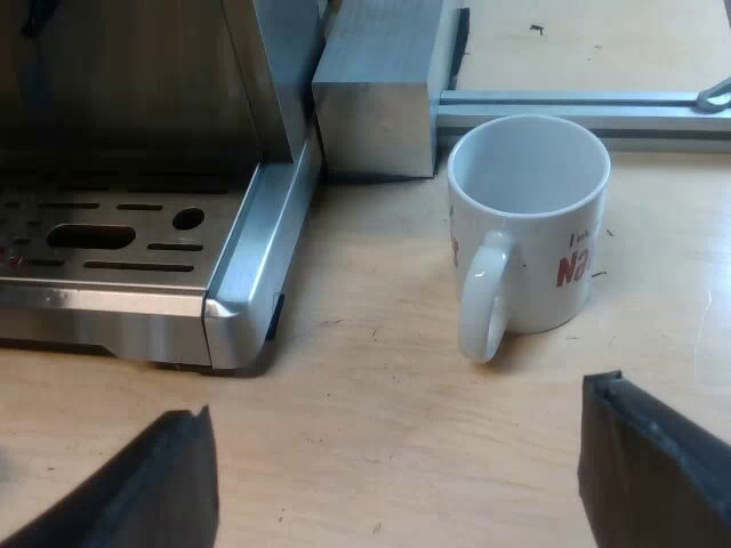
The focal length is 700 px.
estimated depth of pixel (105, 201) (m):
0.436
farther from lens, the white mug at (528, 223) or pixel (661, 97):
pixel (661, 97)
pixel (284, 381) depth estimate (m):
0.401
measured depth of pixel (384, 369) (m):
0.400
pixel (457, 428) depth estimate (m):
0.370
